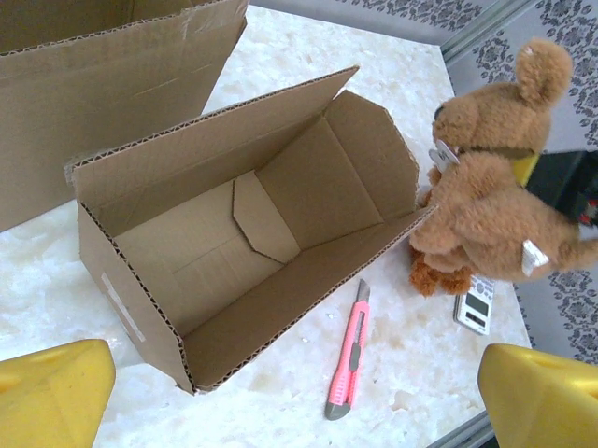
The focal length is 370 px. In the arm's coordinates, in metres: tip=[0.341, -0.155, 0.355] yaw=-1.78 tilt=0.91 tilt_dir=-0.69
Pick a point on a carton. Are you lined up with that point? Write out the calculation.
Carton: at (225, 221)
Going straight down, the gripper lands at: (178, 355)
Error right in the image ≈ 0.094 m
Error up in the image ≈ 0.155 m
Image right, in the arm's axes = (cos(yaw), sin(yaw)) = (cos(-1.78), sin(-1.78)) = (-0.208, -0.978)
Image up, in the arm's axes = (-sin(yaw), cos(yaw)) = (0.978, -0.208)
Move = error right · image right + error up · image up = 0.094 · (-0.208, -0.978) + 0.155 · (0.978, -0.208) = (0.132, -0.124) m
New position = tip + move = (0.341, -0.155) + (0.132, -0.124) = (0.473, -0.279) m
Distance to move = √(0.132² + (-0.124)²) = 0.181 m
Lined up (within 0.02 m)? 0.181 ≥ 0.02, so no
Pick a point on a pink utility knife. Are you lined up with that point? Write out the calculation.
Pink utility knife: at (343, 386)
Going straight down, the gripper lands at: (178, 355)
Error right in the image ≈ 0.263 m
Error up in the image ≈ -0.040 m
Image right, in the arm's axes = (cos(yaw), sin(yaw)) = (cos(-1.78), sin(-1.78)) = (-0.208, -0.978)
Image up, in the arm's axes = (-sin(yaw), cos(yaw)) = (0.978, -0.208)
Move = error right · image right + error up · image up = 0.263 · (-0.208, -0.978) + (-0.040) · (0.978, -0.208) = (-0.094, -0.249) m
New position = tip + move = (0.341, -0.155) + (-0.094, -0.249) = (0.247, -0.404) m
Distance to move = √((-0.094)² + (-0.249)²) = 0.266 m
Lined up (within 0.02 m)? 0.266 ≥ 0.02, so no
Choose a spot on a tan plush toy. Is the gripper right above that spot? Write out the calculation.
Tan plush toy: at (480, 226)
Going straight down, the gripper lands at: (178, 355)
Error right in the image ≈ 0.277 m
Error up in the image ≈ 0.118 m
Image right, in the arm's axes = (cos(yaw), sin(yaw)) = (cos(-1.78), sin(-1.78)) = (-0.208, -0.978)
Image up, in the arm's axes = (-sin(yaw), cos(yaw)) = (0.978, -0.208)
Move = error right · image right + error up · image up = 0.277 · (-0.208, -0.978) + 0.118 · (0.978, -0.208) = (0.058, -0.295) m
New position = tip + move = (0.341, -0.155) + (0.058, -0.295) = (0.399, -0.450) m
Distance to move = √(0.058² + (-0.295)²) = 0.301 m
Lined up (within 0.02 m)? 0.301 ≥ 0.02, so no
